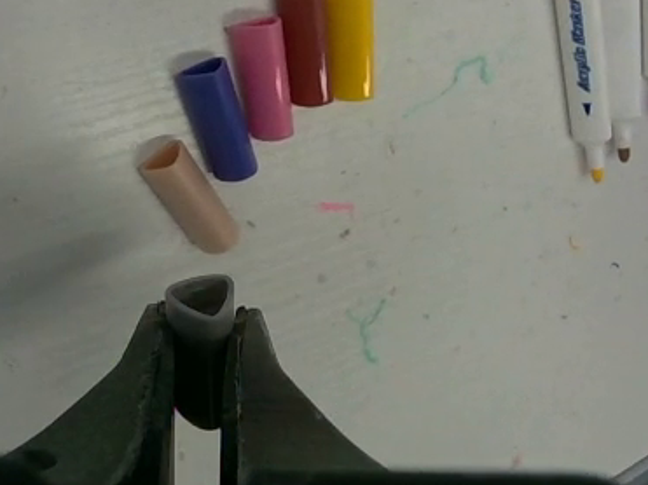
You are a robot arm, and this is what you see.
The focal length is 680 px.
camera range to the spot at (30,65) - 14.6 centimetres
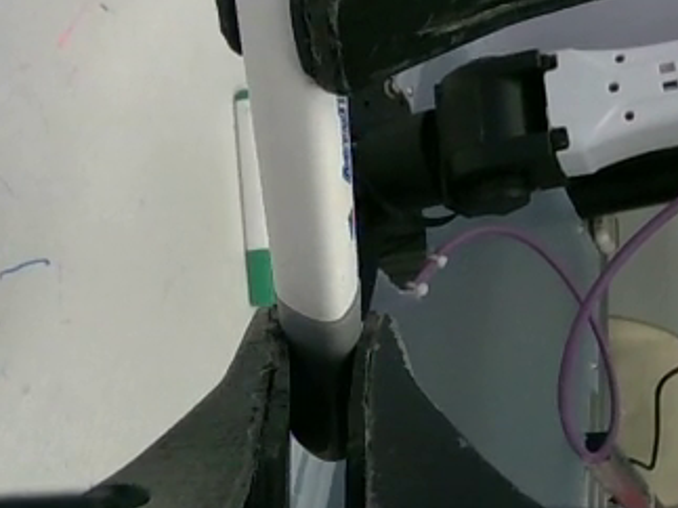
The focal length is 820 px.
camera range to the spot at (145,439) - 37.9 centimetres
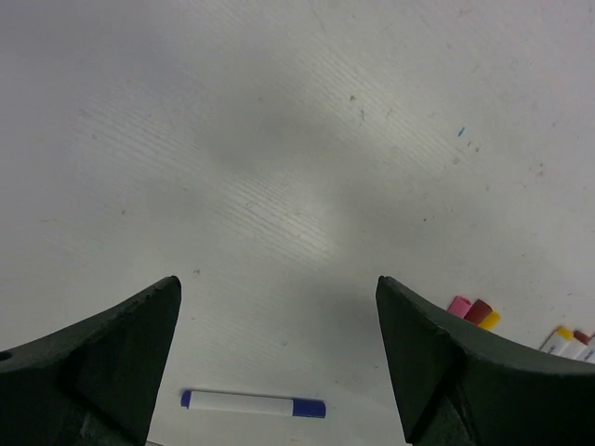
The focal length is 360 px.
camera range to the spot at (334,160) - 23.4 centimetres
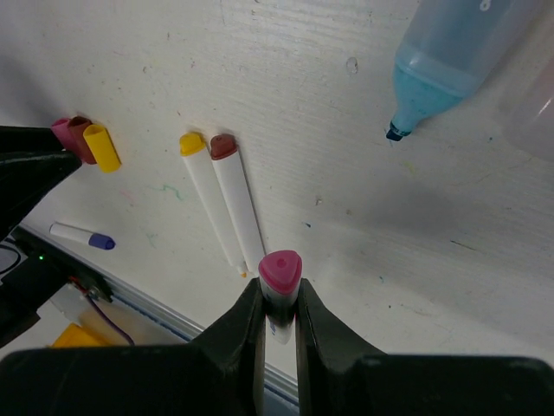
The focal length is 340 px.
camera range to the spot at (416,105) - 9.6 centimetres
